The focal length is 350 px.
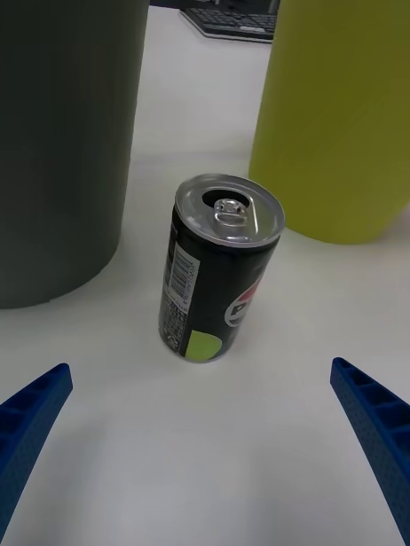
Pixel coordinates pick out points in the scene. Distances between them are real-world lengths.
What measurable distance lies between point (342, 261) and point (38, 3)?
0.899 ft

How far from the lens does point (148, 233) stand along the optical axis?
0.29m

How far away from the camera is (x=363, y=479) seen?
0.615ft

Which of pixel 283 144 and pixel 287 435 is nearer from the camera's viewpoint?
pixel 287 435

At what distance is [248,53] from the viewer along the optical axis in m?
0.69

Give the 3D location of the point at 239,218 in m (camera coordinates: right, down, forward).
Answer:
(0.016, -0.025, 0.159)

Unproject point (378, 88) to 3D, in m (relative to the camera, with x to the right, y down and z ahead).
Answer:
(0.111, -0.119, 0.222)

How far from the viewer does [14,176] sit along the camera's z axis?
0.15 meters

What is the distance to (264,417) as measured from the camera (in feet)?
0.66

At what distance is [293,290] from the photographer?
0.28 metres

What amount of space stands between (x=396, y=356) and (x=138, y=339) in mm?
182

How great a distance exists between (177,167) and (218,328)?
23.4cm

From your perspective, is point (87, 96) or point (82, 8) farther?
point (87, 96)

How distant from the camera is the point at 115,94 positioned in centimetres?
16.9

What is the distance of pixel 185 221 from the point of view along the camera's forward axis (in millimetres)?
151

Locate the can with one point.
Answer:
(224, 272)

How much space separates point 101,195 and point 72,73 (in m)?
0.07

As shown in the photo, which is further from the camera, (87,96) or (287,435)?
(287,435)
